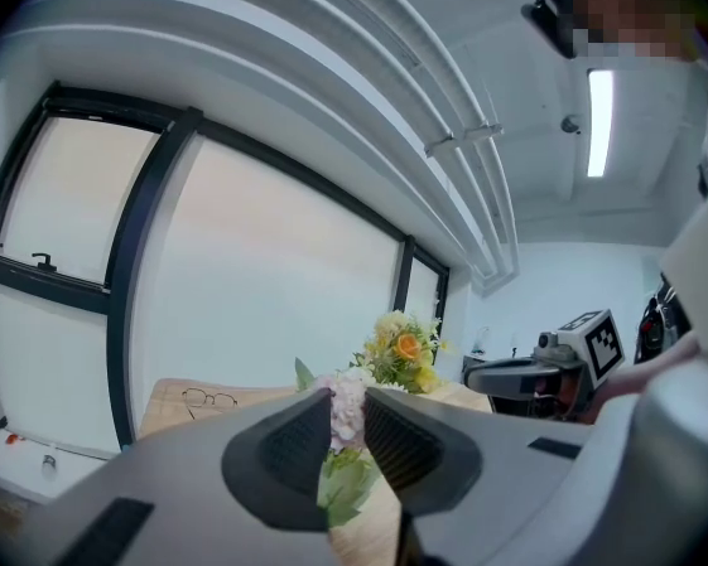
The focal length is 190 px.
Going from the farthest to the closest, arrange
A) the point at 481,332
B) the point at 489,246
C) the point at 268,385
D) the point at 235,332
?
the point at 481,332, the point at 489,246, the point at 268,385, the point at 235,332

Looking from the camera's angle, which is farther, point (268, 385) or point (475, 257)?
point (475, 257)

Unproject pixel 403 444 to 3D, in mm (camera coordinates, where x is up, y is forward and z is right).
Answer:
(-69, 65, 22)

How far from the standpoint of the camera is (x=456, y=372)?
6.435 feet

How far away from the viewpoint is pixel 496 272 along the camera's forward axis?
2.308 m

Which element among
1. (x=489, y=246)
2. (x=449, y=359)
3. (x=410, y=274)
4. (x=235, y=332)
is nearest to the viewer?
(x=235, y=332)

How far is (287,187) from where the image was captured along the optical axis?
0.917 meters

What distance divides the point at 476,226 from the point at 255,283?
6.171ft

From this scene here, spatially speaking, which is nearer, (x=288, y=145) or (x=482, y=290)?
(x=288, y=145)

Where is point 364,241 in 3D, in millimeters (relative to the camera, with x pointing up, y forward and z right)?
(288, 1301, 70)

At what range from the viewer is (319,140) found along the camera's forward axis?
73.1cm

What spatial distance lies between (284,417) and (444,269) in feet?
7.253

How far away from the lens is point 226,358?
0.734 metres

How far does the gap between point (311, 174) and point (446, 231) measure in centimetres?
110.5

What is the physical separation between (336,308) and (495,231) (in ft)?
5.247

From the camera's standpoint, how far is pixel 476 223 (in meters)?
1.451

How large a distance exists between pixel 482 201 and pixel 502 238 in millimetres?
1379

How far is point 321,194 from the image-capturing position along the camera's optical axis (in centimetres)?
105.9

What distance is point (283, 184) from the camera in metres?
0.904

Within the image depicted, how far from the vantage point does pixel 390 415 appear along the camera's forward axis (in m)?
0.079

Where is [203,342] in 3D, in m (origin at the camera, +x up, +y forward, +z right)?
(-0.254, 0.671, -0.656)

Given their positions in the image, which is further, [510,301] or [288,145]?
[510,301]

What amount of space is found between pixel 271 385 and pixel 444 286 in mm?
1951
